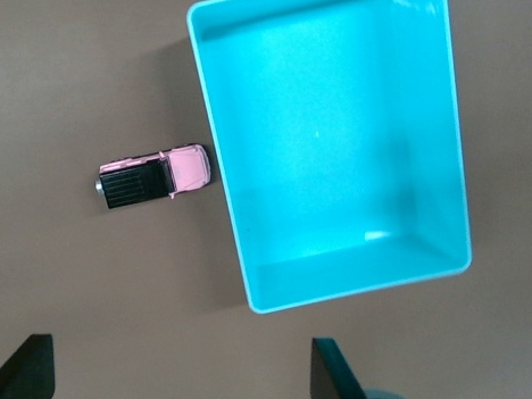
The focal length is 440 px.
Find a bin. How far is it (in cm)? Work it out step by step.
Position in the image: (429, 105)
Endpoints: (218, 161), (457, 108)
Apparent size = √((457 − 218)² + (161 − 108)²) = 245 px
True size ≈ 25.5 cm
Depth = focal length × true size / apparent size = 440 × 25.5 / 245 = 45.8 cm
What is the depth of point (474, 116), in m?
0.516
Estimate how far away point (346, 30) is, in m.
0.497
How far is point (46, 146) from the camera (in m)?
0.518
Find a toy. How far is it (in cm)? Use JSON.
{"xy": [156, 175], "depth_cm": 50.3}
